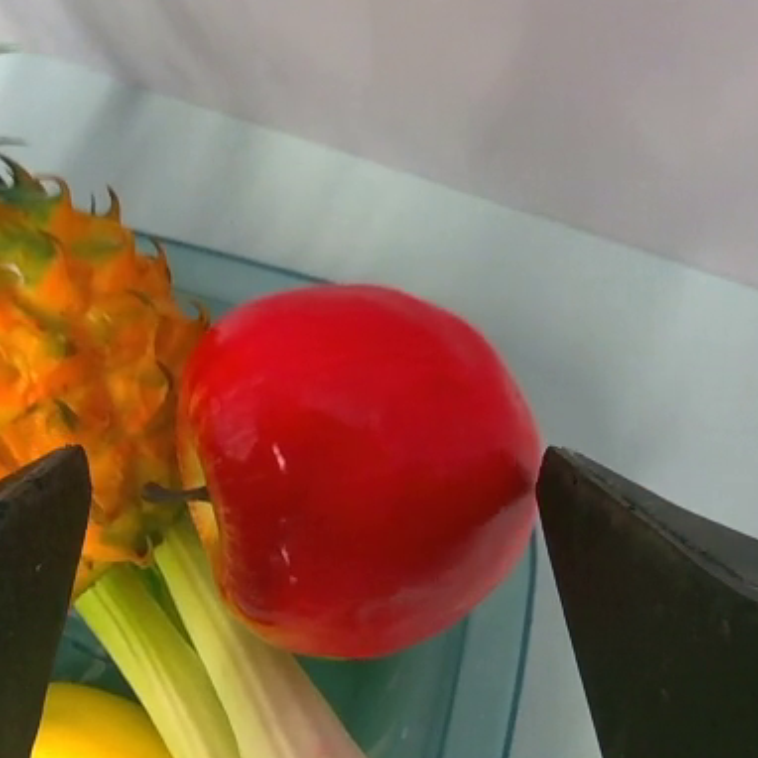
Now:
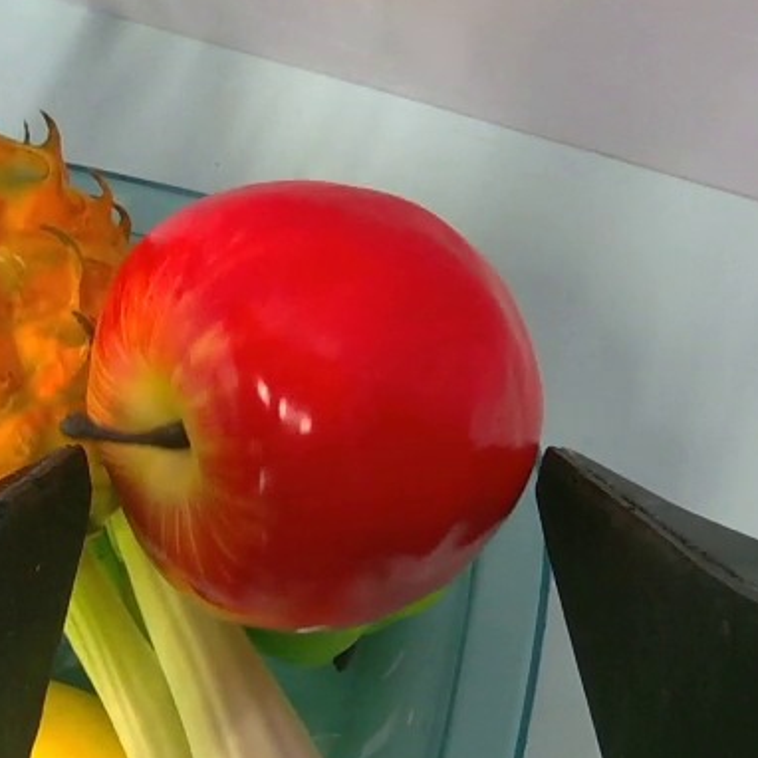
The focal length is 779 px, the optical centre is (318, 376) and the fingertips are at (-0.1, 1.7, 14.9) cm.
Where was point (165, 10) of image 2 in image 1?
[191, 85]
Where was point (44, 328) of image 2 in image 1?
[128, 373]
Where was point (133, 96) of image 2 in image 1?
[156, 160]
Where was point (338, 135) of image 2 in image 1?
[345, 203]
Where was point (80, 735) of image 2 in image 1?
[115, 732]
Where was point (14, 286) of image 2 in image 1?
[105, 340]
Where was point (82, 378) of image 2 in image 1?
[161, 417]
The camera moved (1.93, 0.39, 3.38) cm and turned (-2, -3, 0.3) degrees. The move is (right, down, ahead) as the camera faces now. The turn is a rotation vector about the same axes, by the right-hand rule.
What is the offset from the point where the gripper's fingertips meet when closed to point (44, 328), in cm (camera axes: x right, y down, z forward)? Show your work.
Match in image 1: (128, 373)
Lens distortion: small
Corrected for the turn = (128, 373) rotated by (2, 3, -0.3) degrees = (171, 347)
Shift in x = 171 - 44 = 127 px
Pixels from centre = 171 - 318 = -147 px
Depth = (focal length × move right - pixels from centre × move ahead) / shift = (779 × 1.93 - (-147) × 3.38) / 127 = (1503.47 - (-496.86)) / 127 = 2000.33 / 127 = 15.8 cm
Right of the camera = (x - centre x) × depth / focal length = (44 - 318) × 15.8 / 779 = -5.6 cm
Down from the camera = (y - centre y) × depth / focal length = (328 - 376) × 15.8 / 779 = -1.0 cm
From the fingertips = (right, down, depth) - fingertips = (-5.6, -1.0, 15.8) - (-0.1, 1.7, 14.9) = (-5.5, -2.7, 0.9) cm
Between the fingers? no
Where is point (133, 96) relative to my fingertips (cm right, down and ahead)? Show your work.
Match in image 1: (156, 160)
Lens distortion: small
Corrected for the turn = (156, 160) rotated by (2, 3, -0.3) degrees = (195, 133)
Shift in x = 195 - 133 = 62 px
Pixels from centre = 195 - 318 = -123 px
Depth = (focal length × move right - pixels from centre × move ahead) / shift = (779 × 1.93 - (-123) × 3.38) / 62 = (1503.47 - (-415.74)) / 62 = 1919.21 / 62 = 31.0 cm
Right of the camera = (x - centre x) × depth / focal length = (133 - 318) × 31.0 / 779 = -7.4 cm
Down from the camera = (y - centre y) × depth / focal length = (96 - 376) × 31.0 / 779 = -11.1 cm
From the fingertips = (right, down, depth) - fingertips = (-7.4, -11.1, 31.0) - (-0.1, 1.7, 14.9) = (-7.3, -12.8, 16.1) cm
Between the fingers? no
